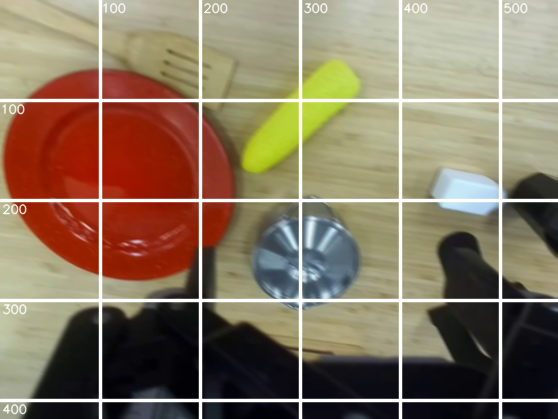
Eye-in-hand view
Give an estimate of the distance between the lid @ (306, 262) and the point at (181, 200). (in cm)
16.4
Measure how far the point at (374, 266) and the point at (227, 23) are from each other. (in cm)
34.2
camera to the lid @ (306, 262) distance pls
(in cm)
47.8
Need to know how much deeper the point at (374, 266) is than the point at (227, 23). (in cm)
14.2
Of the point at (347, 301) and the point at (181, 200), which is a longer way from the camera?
point at (347, 301)
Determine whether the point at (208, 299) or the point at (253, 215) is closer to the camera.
point at (208, 299)
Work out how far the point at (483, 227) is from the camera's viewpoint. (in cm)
53.6
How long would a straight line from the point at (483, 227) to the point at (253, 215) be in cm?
28.2
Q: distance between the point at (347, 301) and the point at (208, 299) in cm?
48.0
